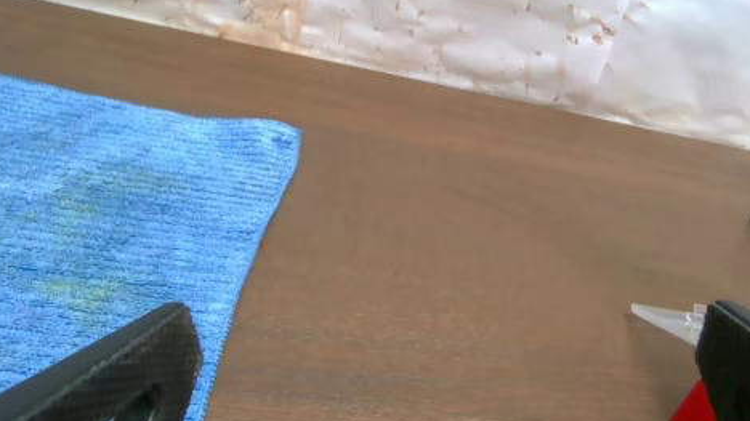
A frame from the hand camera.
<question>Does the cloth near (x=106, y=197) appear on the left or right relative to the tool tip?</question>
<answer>left</answer>
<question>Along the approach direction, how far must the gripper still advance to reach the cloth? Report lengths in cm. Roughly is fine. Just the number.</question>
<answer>19</answer>
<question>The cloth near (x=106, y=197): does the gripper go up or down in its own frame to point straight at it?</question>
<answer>down</answer>
